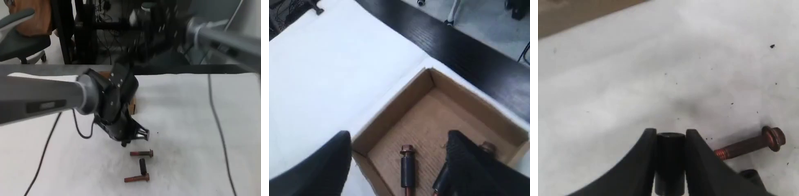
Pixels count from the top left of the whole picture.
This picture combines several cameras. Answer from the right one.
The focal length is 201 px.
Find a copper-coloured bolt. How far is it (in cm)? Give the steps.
Pixel: (750, 145)
Edge pixels: (726, 146), (785, 136)
Apparent size = sqrt((785 - 726)^2 + (146 - 136)^2) = 60 px
Real size ≈ 4.6 cm
Distance = focal length * real size / apparent size = 201 * 4.6 / 60 = 15.4 cm
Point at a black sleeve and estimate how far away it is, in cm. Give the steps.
Pixel: (670, 164)
Edge pixels: (657, 164), (684, 164)
Apparent size = 684 - 657 = 27 px
Real size ≈ 1.5 cm
Distance = focal length * real size / apparent size = 201 * 1.5 / 27 = 11.2 cm
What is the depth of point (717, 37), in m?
0.173
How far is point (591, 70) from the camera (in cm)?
16.3
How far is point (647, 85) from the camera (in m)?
0.166
